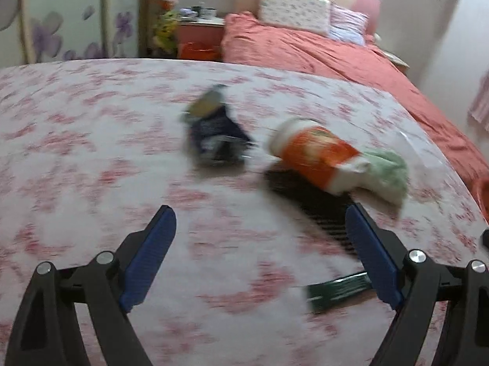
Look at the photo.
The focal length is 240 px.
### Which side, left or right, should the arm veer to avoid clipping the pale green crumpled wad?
left

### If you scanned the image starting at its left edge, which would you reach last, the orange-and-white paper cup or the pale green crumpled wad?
the pale green crumpled wad

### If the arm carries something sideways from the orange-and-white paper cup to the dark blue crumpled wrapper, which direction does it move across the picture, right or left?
left

